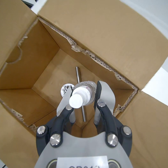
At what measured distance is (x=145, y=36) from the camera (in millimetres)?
152

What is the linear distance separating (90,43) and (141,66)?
0.123m

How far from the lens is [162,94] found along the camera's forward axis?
300 millimetres

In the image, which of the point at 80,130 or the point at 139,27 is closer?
the point at 139,27

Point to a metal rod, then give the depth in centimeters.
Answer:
(78, 76), 32.4 centimeters

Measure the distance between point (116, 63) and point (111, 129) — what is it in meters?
0.142

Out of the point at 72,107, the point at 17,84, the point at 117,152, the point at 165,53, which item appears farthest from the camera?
the point at 17,84

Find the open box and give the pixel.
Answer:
(99, 32)

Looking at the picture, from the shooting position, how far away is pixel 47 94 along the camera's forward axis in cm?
33.9

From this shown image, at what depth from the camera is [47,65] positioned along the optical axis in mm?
346

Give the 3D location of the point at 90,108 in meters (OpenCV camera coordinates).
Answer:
(0.028, 0.107, 0.324)

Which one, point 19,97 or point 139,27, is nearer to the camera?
point 139,27

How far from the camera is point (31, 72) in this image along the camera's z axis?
0.290 metres

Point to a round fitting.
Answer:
[65, 89]

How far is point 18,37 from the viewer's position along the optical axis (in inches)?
7.30

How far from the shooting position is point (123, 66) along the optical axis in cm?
16.4

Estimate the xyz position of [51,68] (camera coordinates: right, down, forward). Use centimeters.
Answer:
(-14.4, -6.5, 34.4)

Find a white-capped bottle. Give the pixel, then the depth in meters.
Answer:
[78,100], 0.078 meters

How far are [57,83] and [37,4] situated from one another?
1.395 feet

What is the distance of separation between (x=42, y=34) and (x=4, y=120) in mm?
251

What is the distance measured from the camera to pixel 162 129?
129 mm
